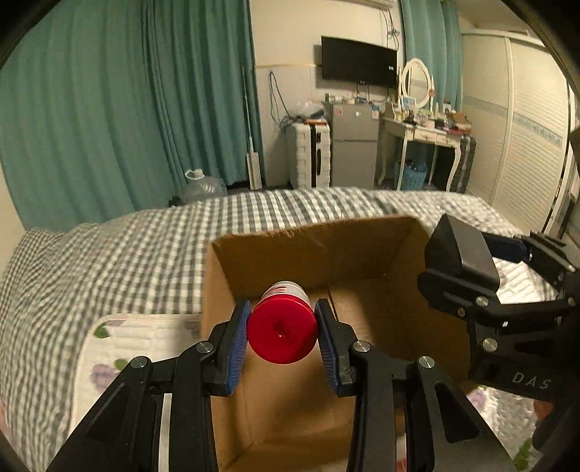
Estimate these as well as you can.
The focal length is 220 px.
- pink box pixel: Can't see any pink box.
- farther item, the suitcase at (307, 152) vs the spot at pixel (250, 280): The suitcase at (307, 152).
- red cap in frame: Yep.
